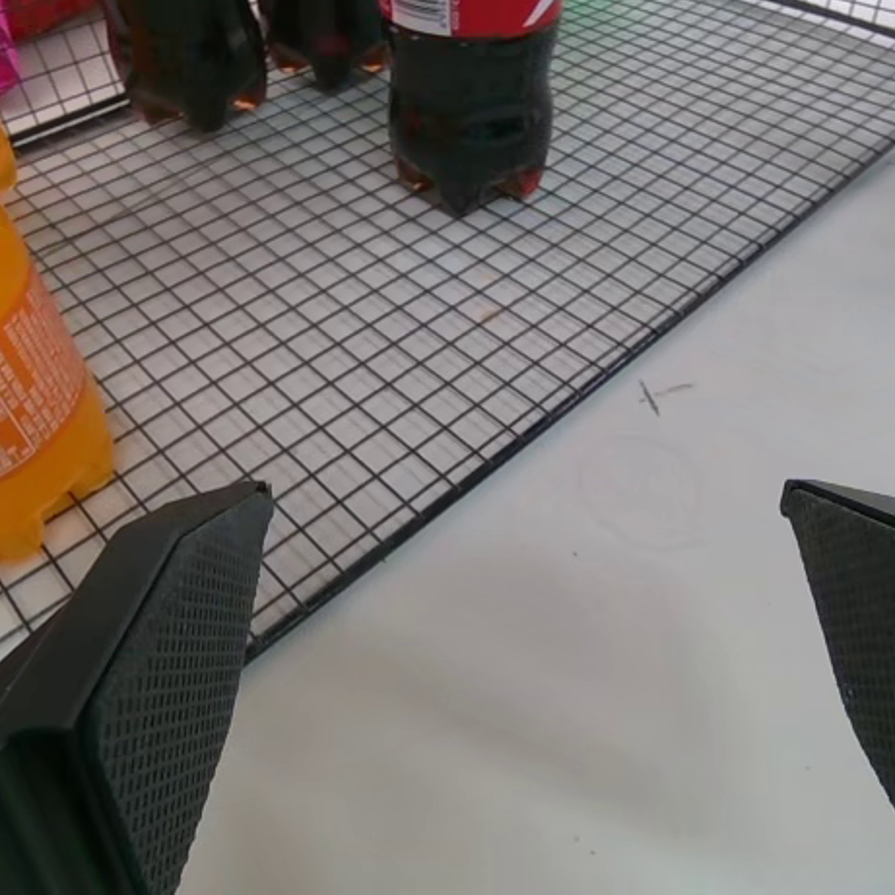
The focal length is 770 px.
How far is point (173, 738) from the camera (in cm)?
7.1
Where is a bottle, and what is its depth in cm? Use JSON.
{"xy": [472, 30], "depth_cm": 23.3}
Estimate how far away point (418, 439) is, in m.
0.218
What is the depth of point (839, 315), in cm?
24.7
